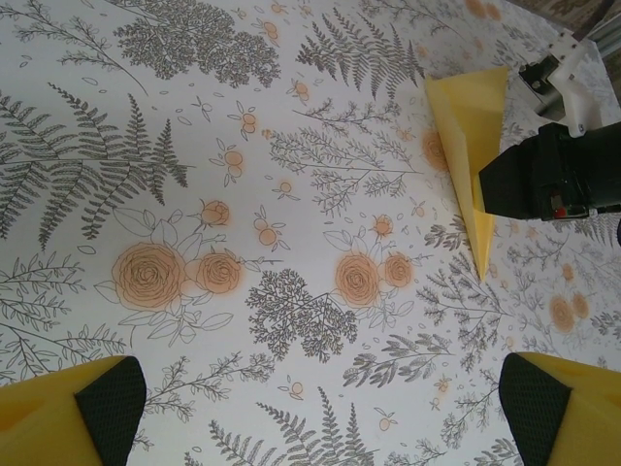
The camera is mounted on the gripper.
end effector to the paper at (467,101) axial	32.1 cm.
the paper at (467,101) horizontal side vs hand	Right.
